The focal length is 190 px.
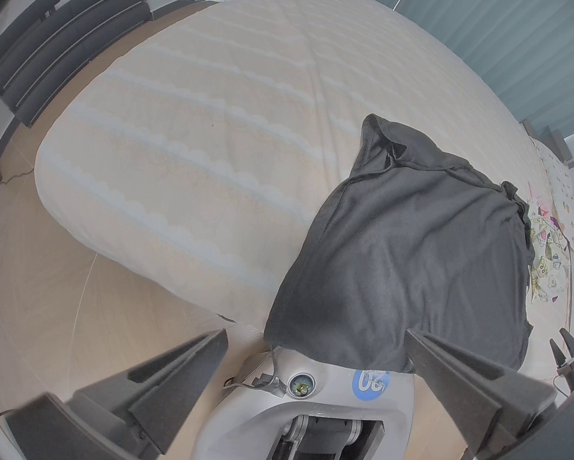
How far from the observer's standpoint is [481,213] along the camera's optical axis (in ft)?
0.806

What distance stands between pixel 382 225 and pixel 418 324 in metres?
0.124

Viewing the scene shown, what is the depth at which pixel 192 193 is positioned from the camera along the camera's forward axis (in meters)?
0.179

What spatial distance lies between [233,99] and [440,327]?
1.268 ft

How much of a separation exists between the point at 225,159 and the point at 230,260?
0.102 m

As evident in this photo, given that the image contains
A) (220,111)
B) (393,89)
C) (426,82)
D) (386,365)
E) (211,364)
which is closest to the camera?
(211,364)

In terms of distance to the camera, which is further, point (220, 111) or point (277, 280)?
point (220, 111)

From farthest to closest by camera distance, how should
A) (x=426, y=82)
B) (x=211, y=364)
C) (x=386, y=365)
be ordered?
(x=426, y=82), (x=386, y=365), (x=211, y=364)

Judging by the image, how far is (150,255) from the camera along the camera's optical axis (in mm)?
168

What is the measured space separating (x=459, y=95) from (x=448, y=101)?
136 millimetres

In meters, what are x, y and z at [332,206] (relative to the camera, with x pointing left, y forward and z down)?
(-0.044, 0.186, -0.024)

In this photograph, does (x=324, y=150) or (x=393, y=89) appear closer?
(x=324, y=150)

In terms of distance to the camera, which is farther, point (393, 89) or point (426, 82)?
point (426, 82)

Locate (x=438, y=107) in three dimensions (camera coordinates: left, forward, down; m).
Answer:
(-0.325, 0.308, -0.283)

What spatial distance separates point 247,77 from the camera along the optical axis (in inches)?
9.09

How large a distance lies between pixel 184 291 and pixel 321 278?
0.437 ft

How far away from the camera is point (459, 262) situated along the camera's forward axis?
205mm

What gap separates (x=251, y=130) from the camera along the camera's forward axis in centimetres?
20.7

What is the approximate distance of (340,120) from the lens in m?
0.234

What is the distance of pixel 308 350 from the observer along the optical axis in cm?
16.8

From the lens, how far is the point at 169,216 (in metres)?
0.172

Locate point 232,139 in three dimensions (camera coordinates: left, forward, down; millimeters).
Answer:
(61, 200, -99)

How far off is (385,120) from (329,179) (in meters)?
0.141
